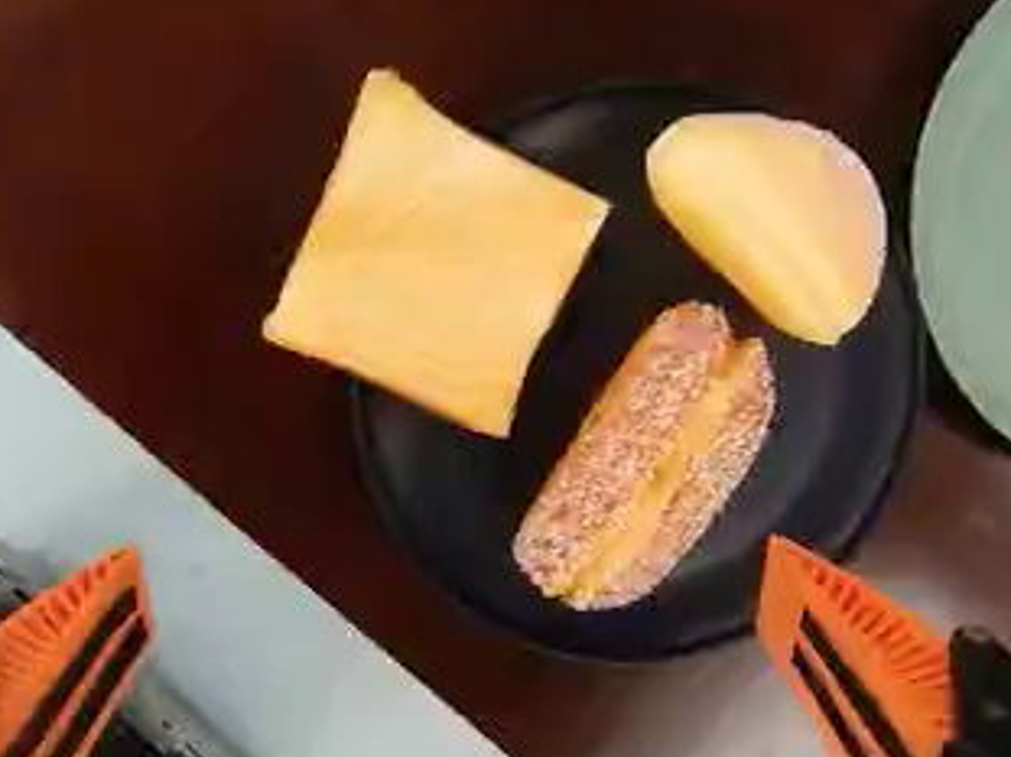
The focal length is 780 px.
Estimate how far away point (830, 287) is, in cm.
29.9
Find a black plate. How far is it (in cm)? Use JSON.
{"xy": [446, 488], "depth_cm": 34.4}
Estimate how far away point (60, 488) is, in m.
1.002
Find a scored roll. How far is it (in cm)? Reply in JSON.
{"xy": [671, 433], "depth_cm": 29.9}
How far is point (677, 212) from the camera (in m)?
0.302
